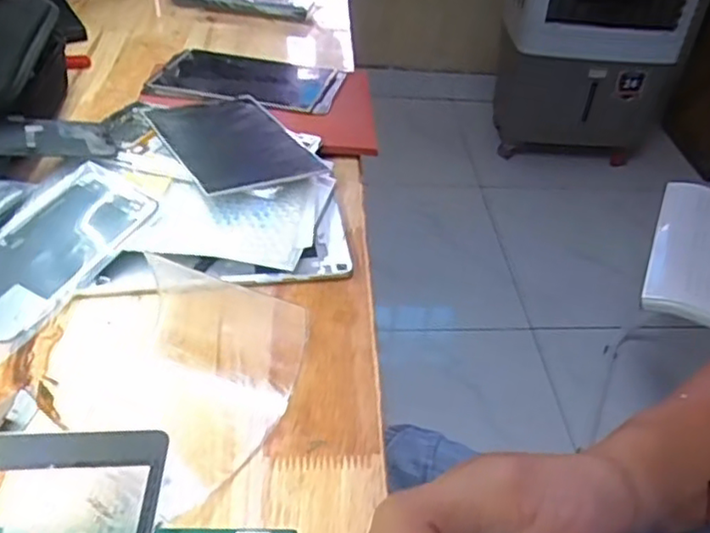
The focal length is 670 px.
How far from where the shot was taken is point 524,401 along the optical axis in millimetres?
1381

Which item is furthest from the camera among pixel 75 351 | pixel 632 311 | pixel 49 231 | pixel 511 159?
pixel 511 159

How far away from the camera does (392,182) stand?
73.35 inches

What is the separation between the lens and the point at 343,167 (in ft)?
2.10

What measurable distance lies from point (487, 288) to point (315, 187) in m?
1.10

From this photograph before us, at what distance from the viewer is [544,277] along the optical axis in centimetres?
167.0

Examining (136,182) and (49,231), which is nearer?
(49,231)

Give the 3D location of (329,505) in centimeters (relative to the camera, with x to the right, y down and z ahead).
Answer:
(-1.4, 13.5, 37.9)

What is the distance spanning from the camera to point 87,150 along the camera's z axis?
1.881ft

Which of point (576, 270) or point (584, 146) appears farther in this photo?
point (584, 146)

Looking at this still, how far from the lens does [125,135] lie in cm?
61.4

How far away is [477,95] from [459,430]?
1.16 m

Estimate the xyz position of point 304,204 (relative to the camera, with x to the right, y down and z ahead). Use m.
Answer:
(-0.042, -0.051, 0.563)

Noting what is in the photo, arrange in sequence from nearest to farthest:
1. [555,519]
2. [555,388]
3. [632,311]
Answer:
[555,519] → [555,388] → [632,311]

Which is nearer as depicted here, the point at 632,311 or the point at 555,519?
the point at 555,519

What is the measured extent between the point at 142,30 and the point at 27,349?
1.654ft

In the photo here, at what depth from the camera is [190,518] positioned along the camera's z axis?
1.219ft

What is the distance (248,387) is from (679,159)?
1.52m

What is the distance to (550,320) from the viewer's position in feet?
5.22

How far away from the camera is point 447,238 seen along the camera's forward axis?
1741 millimetres

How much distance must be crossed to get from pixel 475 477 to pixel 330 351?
0.917ft

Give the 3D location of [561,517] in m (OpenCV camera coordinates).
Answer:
(0.060, 0.073, 0.191)

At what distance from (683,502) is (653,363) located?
129.6cm
